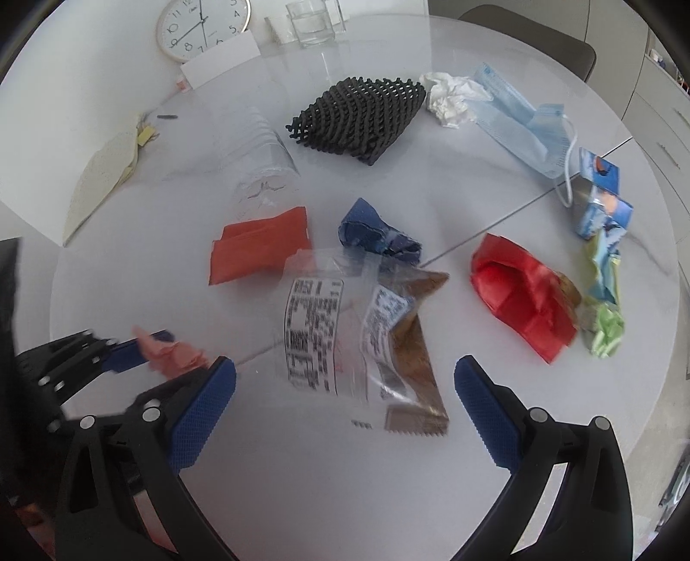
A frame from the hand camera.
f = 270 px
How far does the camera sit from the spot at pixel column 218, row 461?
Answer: I'd say 147 mm.
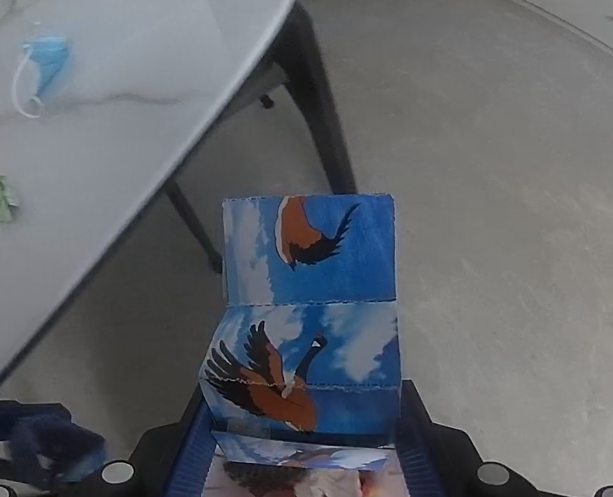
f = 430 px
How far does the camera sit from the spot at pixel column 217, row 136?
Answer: I'd say 1348 mm.
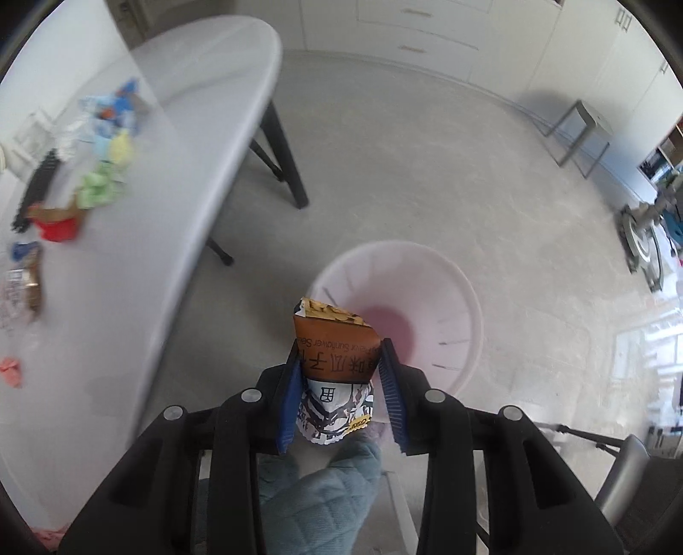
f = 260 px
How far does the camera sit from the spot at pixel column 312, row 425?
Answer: I'd say 105 mm.
